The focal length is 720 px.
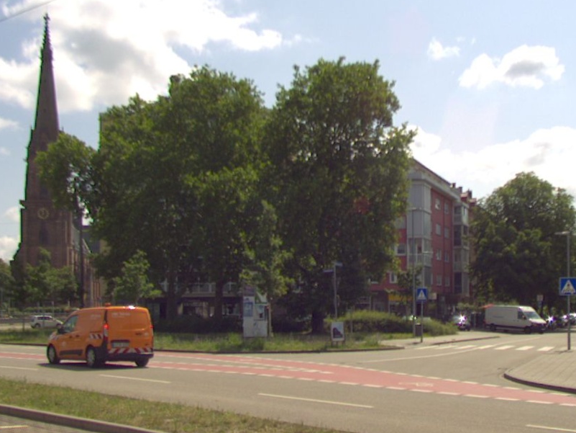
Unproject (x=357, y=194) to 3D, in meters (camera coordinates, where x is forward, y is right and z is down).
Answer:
(51.40, 5.00, -1.47)

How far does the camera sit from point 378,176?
161 feet

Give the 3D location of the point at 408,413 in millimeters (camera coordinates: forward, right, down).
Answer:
(11506, 1996, 3150)

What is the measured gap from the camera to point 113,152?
60244 millimetres

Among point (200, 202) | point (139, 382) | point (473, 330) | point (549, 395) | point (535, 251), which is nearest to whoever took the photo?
point (549, 395)

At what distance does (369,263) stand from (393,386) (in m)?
32.9

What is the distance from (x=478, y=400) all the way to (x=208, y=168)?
39.8 metres

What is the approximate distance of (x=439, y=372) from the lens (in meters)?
21.1

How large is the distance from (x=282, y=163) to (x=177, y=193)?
27.3 feet

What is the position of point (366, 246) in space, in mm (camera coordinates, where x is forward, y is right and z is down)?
(52316, 5767, 2108)

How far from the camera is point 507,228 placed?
257 ft

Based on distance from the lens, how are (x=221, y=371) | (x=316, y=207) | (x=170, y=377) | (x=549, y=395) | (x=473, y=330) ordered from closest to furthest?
(x=549, y=395) < (x=170, y=377) < (x=221, y=371) < (x=316, y=207) < (x=473, y=330)

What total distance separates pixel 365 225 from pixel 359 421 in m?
37.3

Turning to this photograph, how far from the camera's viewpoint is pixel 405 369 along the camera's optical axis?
21.9m

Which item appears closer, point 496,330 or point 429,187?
point 496,330

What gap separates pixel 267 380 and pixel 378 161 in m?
32.6

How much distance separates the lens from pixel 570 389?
15.1 meters

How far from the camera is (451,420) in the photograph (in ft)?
34.9

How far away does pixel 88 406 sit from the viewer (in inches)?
434

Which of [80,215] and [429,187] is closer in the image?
[80,215]

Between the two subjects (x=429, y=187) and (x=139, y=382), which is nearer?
(x=139, y=382)

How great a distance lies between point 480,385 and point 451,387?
4.03 feet

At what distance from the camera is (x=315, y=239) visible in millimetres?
56099
